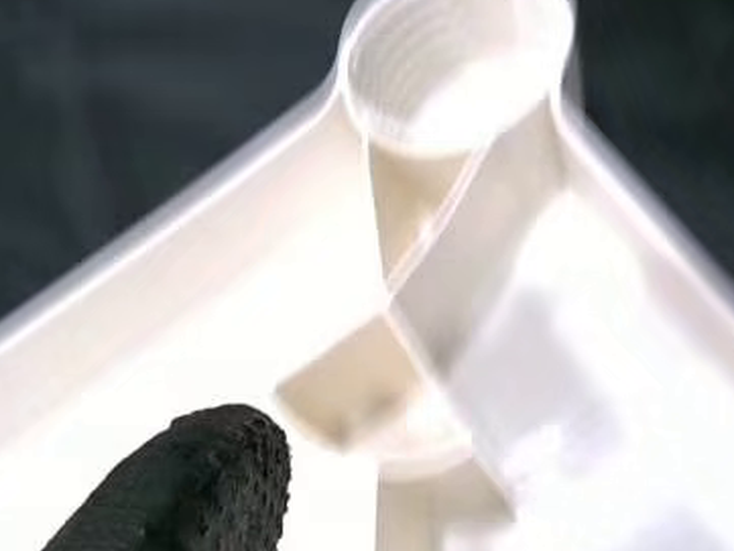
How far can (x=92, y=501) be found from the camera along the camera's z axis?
0.252 feet

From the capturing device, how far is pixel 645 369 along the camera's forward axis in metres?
0.150

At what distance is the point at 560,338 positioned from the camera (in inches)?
6.30

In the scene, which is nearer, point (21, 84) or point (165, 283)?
point (165, 283)

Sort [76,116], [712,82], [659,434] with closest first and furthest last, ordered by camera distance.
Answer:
[659,434]
[712,82]
[76,116]

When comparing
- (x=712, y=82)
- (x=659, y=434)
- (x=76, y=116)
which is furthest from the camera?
(x=76, y=116)

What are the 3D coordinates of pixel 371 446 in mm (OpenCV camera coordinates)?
(1, 35, 167)

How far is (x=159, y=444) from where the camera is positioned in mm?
85

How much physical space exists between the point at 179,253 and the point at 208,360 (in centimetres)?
2.7

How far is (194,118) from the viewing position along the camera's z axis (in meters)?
0.251

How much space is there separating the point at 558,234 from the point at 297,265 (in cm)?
6.5

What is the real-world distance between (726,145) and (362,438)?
0.103m

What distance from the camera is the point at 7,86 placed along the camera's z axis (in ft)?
0.972

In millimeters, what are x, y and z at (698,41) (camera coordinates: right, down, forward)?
(78, -56, 191)

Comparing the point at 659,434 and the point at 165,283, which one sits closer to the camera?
the point at 659,434

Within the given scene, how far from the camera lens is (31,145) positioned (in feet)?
0.909

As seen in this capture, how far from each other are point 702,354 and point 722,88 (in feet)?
0.234

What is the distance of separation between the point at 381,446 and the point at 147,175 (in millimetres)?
122

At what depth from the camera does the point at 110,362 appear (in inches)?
8.65

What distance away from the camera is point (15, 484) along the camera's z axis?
0.220 meters

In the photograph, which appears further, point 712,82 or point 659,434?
point 712,82

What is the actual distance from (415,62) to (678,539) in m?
0.115

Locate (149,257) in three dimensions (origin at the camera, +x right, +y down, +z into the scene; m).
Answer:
(-0.052, -0.004, 0.210)
